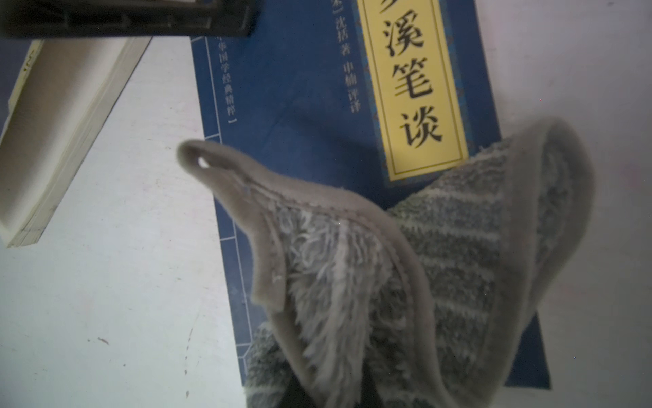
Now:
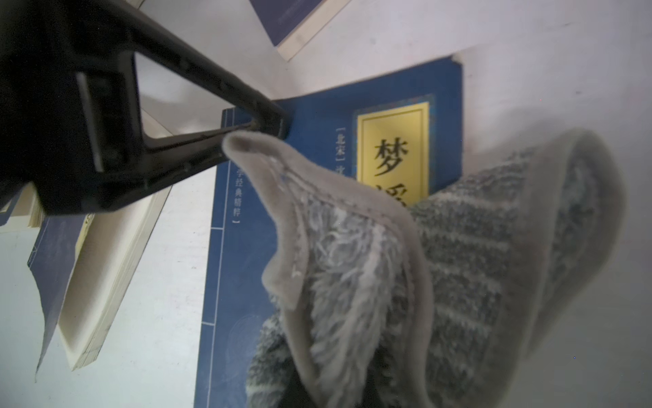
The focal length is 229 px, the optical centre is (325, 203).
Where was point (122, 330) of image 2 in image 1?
[72, 211]
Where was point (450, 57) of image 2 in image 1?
out of view
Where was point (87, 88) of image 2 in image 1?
moved
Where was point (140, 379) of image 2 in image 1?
[95, 263]
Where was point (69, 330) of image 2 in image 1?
[4, 205]
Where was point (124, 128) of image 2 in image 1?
moved
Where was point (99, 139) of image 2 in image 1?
moved
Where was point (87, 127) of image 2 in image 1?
moved
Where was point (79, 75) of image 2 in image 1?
moved
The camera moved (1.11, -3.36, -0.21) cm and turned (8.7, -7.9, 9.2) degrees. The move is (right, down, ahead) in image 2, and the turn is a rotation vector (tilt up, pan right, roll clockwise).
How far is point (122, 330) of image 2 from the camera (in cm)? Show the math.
In image 1: (72, 211)
Lens distortion: small, but non-square pixels can throw off triangulation
Estimated depth ≈ 17.1 cm
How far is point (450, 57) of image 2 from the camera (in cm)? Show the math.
In image 1: out of view, so can't triangulate
Estimated depth ≈ 9.8 cm
